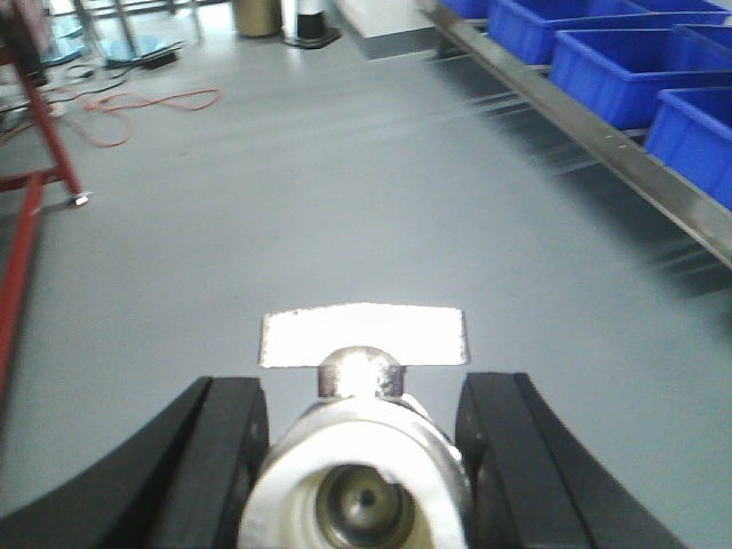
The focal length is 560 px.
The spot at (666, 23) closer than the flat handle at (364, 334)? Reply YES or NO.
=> NO.
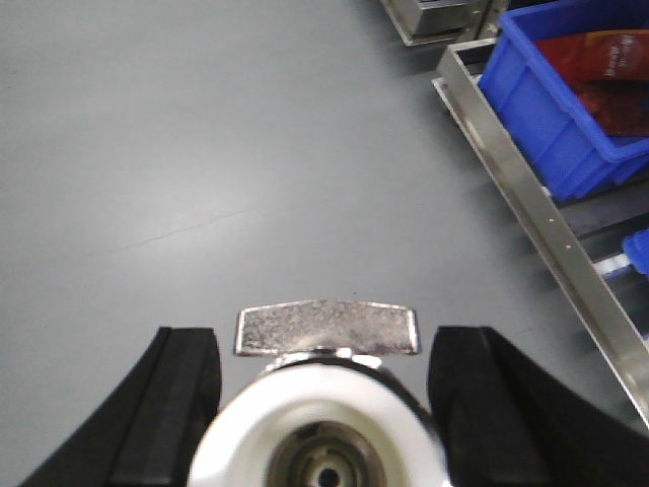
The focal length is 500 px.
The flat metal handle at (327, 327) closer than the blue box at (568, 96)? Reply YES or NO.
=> YES.
